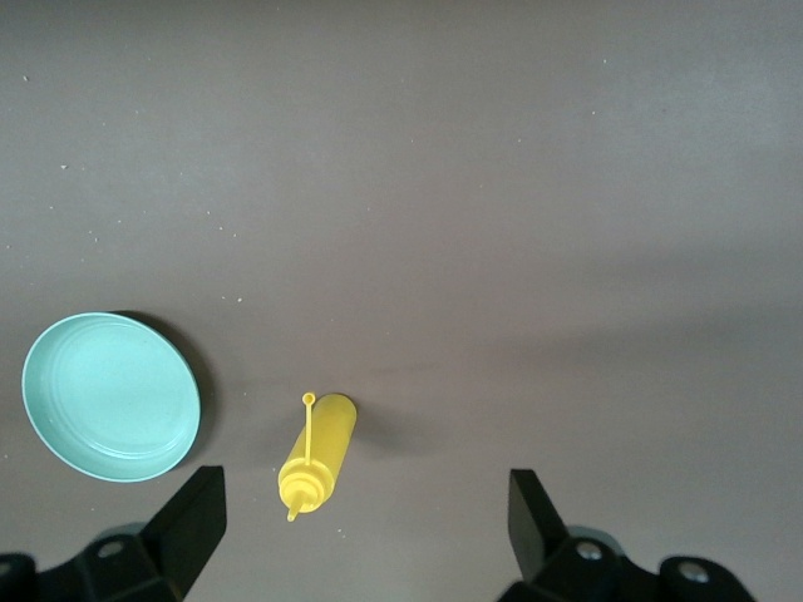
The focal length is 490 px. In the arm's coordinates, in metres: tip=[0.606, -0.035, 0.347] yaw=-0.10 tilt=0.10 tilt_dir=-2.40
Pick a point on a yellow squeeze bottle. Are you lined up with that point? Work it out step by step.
Yellow squeeze bottle: at (308, 475)
Where the gripper would land: (413, 296)
Gap right in the image ~ -0.045 m
Gap up in the image ~ -0.048 m
Image right, in the arm's axes = (cos(yaw), sin(yaw)) = (cos(-0.10), sin(-0.10)) = (0.995, -0.100)
Image up, in the arm's axes = (-sin(yaw), cos(yaw)) = (0.100, 0.995)
Move = gap right * image right + gap up * image up = -0.045 * (0.995, -0.100) + (-0.048) * (0.100, 0.995) = (-0.050, -0.043) m
Goal = tip + move = (0.606, -0.035) + (-0.050, -0.043) = (0.556, -0.078) m
Length of the move = sqrt((-0.050)**2 + (-0.043)**2) = 0.066 m
Lined up (within 0.02 m)? 0.066 >= 0.02, so no
